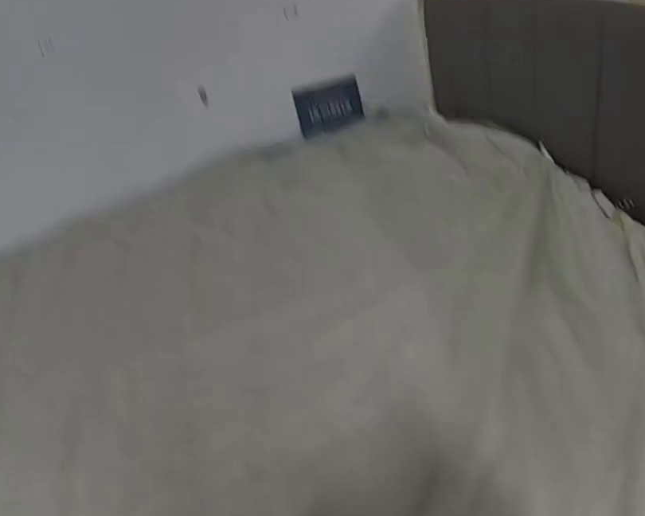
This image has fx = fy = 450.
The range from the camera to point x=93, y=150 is 113 centimeters.
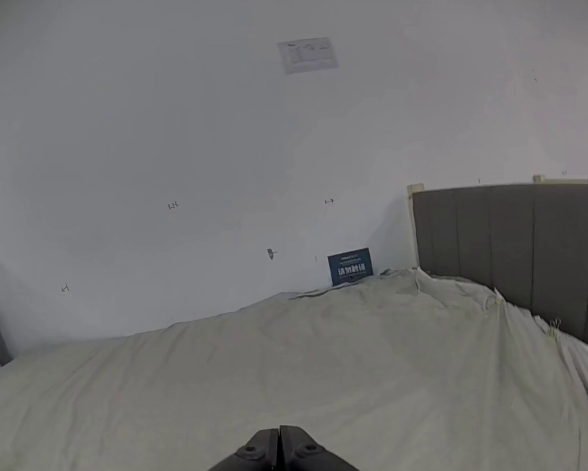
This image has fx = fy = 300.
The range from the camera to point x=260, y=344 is 74 centimeters.
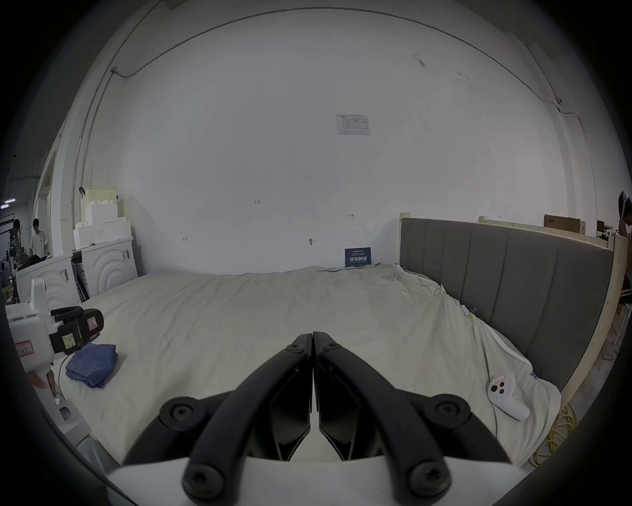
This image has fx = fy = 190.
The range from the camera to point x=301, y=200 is 117 centimeters.
